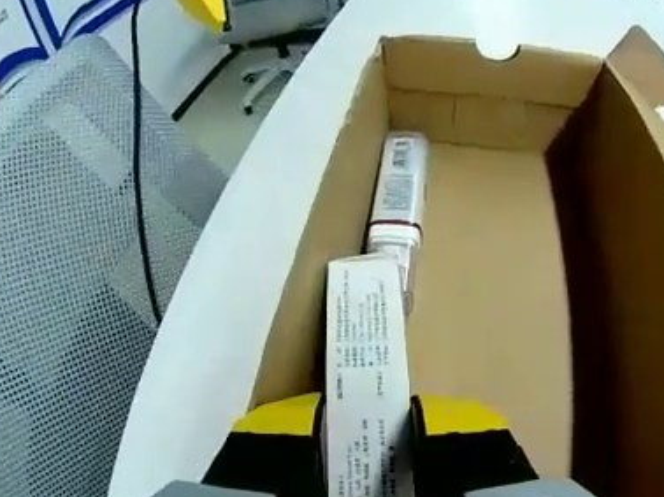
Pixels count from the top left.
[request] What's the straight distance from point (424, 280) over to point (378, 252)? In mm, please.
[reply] 34 mm
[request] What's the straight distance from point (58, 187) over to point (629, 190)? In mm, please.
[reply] 336 mm
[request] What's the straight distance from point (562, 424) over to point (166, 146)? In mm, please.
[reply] 310 mm
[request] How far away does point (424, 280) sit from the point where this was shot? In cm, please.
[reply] 20.1 cm
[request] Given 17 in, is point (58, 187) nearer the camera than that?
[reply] Yes
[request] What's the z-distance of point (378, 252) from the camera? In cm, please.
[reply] 18.9 cm
